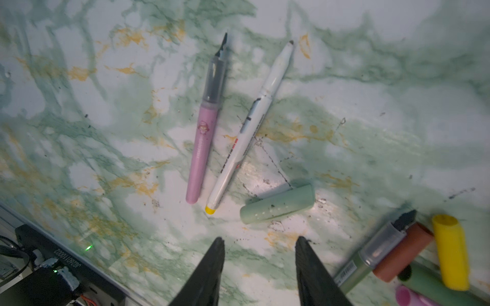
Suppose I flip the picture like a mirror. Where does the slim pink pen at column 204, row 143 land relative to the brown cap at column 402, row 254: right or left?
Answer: Right
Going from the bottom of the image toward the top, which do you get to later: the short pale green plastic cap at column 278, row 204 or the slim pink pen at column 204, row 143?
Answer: The slim pink pen
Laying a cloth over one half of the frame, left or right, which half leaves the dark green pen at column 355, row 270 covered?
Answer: Right
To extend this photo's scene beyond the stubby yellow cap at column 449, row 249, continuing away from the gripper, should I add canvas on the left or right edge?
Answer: Right
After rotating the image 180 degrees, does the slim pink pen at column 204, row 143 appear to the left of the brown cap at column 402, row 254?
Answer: No
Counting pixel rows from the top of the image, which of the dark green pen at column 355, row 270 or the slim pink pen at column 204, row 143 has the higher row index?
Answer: The dark green pen
